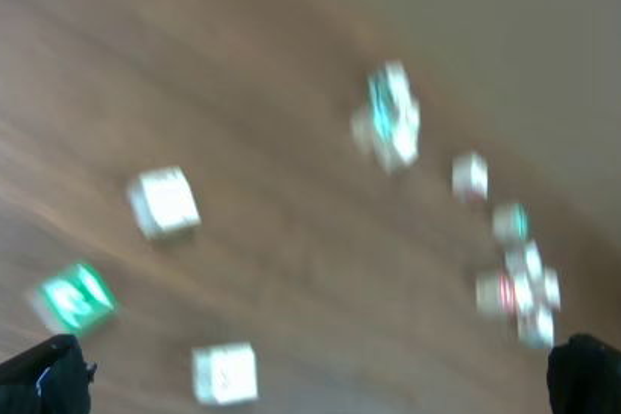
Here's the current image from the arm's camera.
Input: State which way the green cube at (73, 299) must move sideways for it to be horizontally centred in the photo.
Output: Right.
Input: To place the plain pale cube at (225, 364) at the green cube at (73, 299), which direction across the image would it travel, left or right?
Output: Left.
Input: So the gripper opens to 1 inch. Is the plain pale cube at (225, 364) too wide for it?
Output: Yes.
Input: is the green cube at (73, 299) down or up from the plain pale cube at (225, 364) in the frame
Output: Up.
